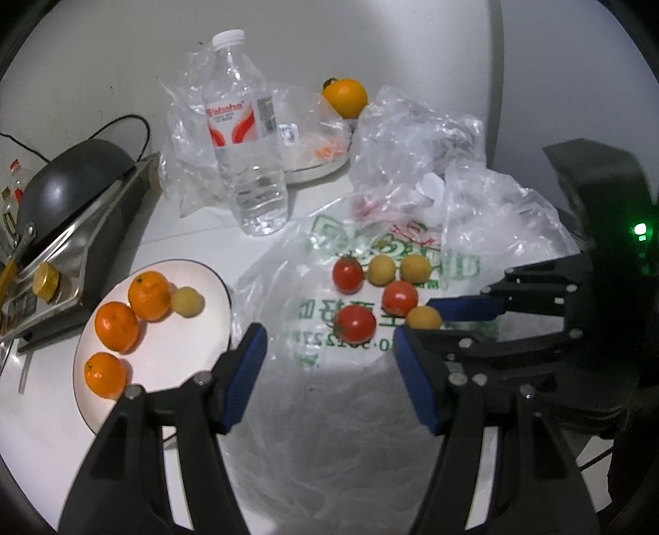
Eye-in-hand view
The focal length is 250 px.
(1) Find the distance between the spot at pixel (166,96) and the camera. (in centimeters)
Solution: 37.2 centimeters, roughly.
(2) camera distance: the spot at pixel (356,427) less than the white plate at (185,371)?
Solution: Yes
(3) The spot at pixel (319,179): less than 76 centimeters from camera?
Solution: Yes
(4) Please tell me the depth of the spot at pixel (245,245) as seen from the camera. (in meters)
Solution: Approximately 0.270 meters.
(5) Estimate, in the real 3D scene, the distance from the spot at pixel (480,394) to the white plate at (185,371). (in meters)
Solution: They're about 0.185 meters apart.
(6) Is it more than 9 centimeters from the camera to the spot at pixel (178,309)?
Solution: Yes
